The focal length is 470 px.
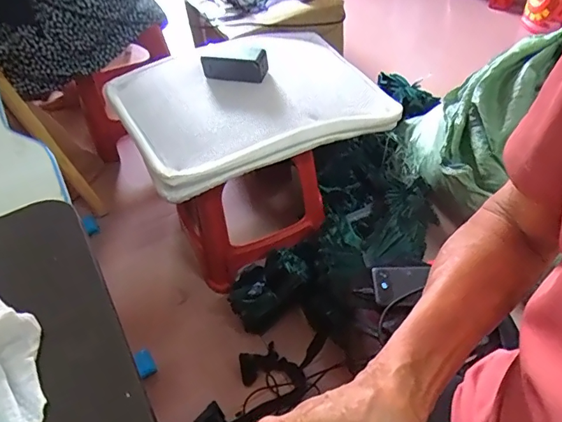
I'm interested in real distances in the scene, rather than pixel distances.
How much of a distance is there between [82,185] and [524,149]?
4.584 ft

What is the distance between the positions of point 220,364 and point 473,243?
84.2 centimetres

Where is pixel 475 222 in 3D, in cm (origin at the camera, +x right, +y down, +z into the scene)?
(16.1, 1.0, 38.7)

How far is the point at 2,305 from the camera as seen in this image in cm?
31.2

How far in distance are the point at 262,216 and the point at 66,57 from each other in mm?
675

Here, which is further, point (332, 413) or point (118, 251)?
point (118, 251)

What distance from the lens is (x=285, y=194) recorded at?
4.638ft

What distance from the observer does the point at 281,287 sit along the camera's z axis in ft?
3.605

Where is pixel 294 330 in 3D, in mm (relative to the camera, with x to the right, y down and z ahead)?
(32, 279, 1091)

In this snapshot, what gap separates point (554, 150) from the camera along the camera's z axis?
0.950 ft

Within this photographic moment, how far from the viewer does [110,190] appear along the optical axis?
1573mm

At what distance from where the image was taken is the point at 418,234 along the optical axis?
1.140 m

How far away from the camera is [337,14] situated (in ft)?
3.941

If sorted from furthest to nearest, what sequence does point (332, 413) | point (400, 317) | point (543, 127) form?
point (400, 317) > point (543, 127) > point (332, 413)

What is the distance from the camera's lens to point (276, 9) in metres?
1.180

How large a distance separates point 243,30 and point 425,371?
101.5cm

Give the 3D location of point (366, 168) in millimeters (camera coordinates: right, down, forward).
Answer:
(236, -117, 1287)

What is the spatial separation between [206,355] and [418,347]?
886mm

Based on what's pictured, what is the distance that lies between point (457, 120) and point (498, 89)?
10.7 centimetres

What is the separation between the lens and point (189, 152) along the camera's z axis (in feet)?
2.796

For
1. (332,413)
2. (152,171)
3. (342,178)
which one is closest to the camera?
(332,413)

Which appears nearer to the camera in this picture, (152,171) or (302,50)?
(152,171)
